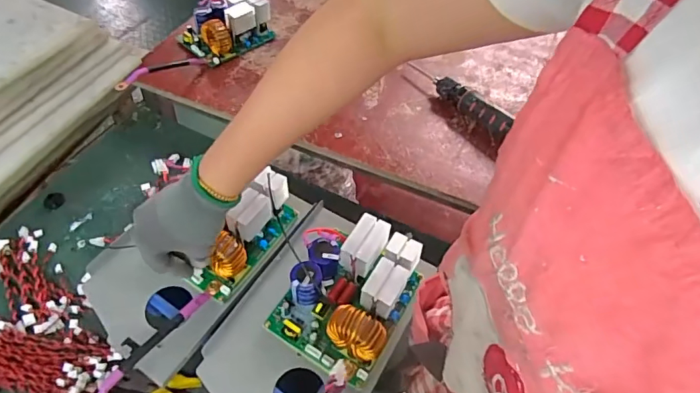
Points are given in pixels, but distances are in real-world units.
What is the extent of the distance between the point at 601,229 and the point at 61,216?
726 millimetres

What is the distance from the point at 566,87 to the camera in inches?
9.09

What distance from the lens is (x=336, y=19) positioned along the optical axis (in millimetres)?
394

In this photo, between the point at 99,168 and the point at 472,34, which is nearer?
the point at 472,34

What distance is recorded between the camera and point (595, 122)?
0.698 feet

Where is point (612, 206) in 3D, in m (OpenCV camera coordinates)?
(0.105, 0.004, 0.204)

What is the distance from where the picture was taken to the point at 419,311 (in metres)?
0.487

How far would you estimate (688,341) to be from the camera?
0.579ft

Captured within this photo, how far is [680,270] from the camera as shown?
0.182 meters

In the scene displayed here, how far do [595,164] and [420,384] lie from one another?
29.8 cm

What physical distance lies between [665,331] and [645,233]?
0.116ft

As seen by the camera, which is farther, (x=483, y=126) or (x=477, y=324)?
(x=483, y=126)

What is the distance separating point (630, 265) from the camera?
7.71 inches

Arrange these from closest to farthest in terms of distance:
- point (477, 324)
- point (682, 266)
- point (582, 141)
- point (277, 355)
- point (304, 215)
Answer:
point (682, 266) → point (582, 141) → point (477, 324) → point (277, 355) → point (304, 215)

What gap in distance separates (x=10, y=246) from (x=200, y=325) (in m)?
0.338

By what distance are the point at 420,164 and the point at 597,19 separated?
1.639 feet

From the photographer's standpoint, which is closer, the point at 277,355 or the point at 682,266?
the point at 682,266

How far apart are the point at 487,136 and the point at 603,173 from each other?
567 millimetres

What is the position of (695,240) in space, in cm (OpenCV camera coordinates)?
(11.9, 1.5, 17.8)

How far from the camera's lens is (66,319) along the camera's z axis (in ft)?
1.944

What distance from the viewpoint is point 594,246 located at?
0.680 feet

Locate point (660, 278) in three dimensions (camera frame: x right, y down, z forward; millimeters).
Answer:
(112, 29, 187)

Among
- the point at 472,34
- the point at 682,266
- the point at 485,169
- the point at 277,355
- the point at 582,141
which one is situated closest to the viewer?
the point at 682,266
